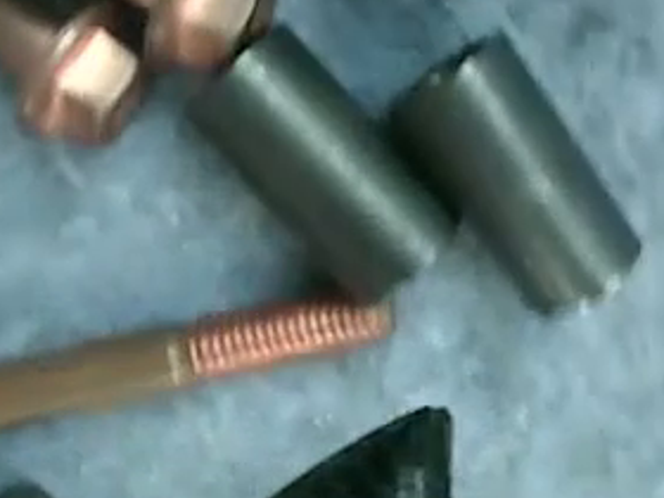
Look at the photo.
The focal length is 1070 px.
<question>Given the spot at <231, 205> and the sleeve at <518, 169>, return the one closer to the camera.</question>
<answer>The sleeve at <518, 169></answer>
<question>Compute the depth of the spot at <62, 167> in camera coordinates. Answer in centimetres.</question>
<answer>15.2 centimetres</answer>
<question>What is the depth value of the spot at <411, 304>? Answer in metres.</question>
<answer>0.152 metres</answer>
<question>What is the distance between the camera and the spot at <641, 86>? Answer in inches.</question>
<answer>5.4 inches</answer>
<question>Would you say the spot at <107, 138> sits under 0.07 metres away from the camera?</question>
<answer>Nope</answer>
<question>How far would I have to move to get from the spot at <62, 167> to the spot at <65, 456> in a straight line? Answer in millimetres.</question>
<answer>45 millimetres</answer>
